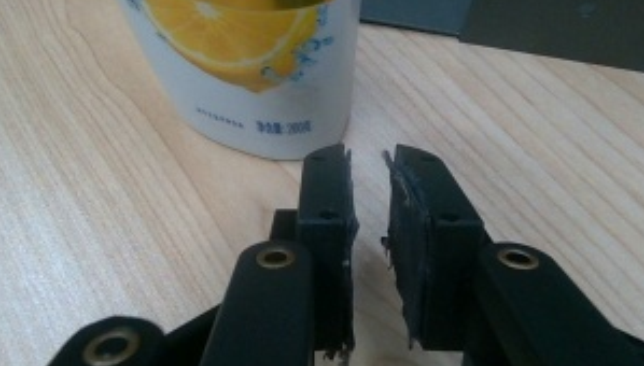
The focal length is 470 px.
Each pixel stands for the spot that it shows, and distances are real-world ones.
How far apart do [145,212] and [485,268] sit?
91 mm

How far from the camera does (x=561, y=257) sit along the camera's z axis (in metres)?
0.121

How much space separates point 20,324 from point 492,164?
5.04 inches

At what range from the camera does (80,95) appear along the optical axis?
0.143 m

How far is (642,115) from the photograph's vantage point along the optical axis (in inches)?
5.59

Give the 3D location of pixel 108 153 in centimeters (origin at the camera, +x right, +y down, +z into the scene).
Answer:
(-6.1, -0.8, 13.3)

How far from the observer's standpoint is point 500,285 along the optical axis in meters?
0.064

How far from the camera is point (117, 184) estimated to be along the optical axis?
0.129m

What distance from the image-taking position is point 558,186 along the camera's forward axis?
0.130 m

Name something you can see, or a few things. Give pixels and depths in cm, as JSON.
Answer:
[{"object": "white lemon-label bottle", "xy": [233, 13], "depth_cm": 8.5}]

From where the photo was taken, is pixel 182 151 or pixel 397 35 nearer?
pixel 182 151

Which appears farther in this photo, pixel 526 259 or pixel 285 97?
pixel 285 97

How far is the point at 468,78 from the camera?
148 mm

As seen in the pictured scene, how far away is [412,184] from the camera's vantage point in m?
0.085

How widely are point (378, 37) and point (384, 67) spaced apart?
0.043ft

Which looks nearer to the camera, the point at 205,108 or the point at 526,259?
the point at 526,259

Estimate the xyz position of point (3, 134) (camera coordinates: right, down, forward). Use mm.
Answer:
(-94, -14, 136)

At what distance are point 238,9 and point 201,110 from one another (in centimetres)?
4.1
